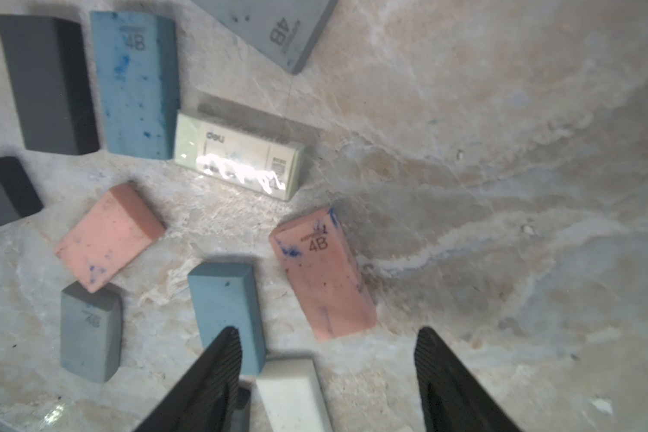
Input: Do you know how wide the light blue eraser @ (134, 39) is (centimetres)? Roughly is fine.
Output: 3
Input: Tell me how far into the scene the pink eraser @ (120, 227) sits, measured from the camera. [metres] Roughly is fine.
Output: 0.11
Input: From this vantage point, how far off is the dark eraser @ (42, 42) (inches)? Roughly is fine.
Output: 4
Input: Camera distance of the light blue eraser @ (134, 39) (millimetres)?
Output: 93
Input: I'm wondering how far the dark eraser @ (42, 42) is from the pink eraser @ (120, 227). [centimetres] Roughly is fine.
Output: 7
